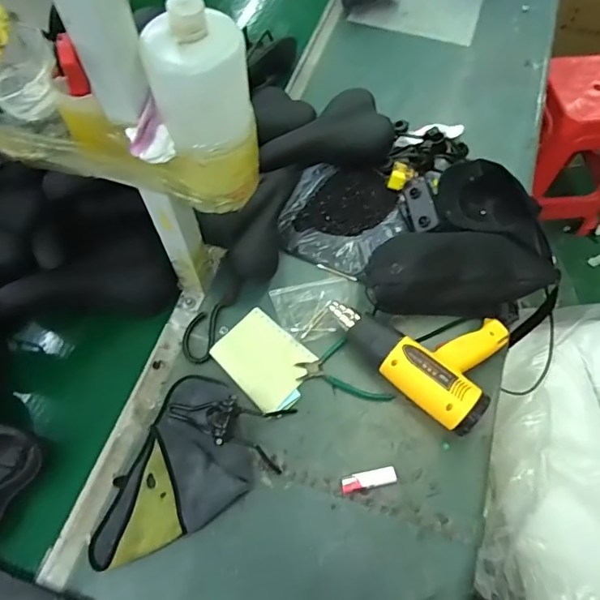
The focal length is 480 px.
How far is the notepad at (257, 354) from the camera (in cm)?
75.5
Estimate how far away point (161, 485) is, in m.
0.648
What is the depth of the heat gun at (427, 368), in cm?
74.0
